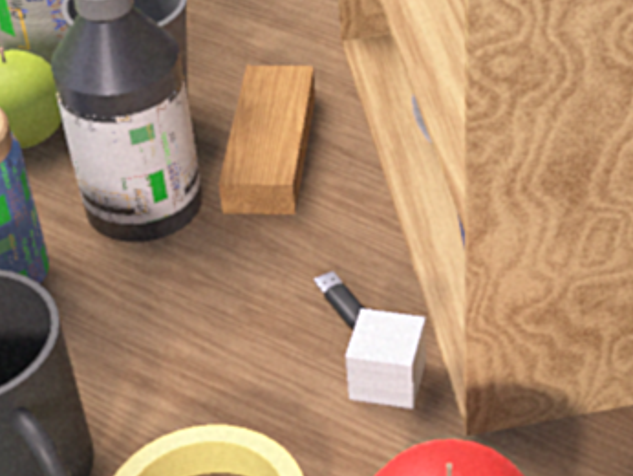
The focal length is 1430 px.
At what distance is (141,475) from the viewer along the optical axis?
0.691 m

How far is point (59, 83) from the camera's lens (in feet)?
2.574

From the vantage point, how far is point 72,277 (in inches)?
32.53

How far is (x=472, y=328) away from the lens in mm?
668

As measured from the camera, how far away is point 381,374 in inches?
28.50

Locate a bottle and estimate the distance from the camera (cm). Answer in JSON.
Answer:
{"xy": [125, 114], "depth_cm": 78.2}

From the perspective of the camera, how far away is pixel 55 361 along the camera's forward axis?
66.1 centimetres
